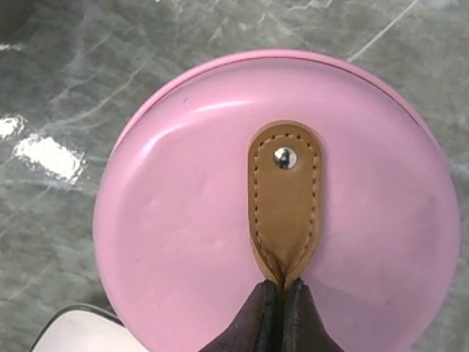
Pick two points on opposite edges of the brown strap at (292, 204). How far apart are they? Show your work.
Real size ≈ 1.9 cm
Edge pixels: (249, 204), (320, 204)
Size in pixels = 320 - 249 = 71 px
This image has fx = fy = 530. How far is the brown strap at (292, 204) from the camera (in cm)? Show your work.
Distance from the camera = focal length * real size / size in pixels = 530 * 1.9 / 71 = 14.2 cm
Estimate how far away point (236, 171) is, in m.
0.140
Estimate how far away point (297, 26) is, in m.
0.291
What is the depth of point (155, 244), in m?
0.149
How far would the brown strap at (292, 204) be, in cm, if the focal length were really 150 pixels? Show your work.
Distance from the camera = focal length * real size / size in pixels = 150 * 1.9 / 71 = 4.0 cm
